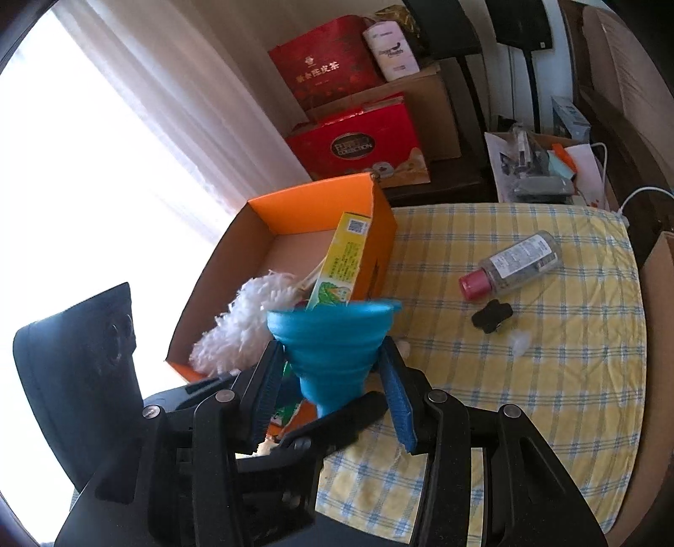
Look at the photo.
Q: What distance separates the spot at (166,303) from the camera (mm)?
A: 492 millimetres
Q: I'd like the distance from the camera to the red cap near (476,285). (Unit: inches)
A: 9.0 inches
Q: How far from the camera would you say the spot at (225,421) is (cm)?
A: 6.6 centimetres
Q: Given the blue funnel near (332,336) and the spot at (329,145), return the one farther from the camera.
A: the spot at (329,145)
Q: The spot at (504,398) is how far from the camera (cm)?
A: 18.1 centimetres
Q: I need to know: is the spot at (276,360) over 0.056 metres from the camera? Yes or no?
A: yes
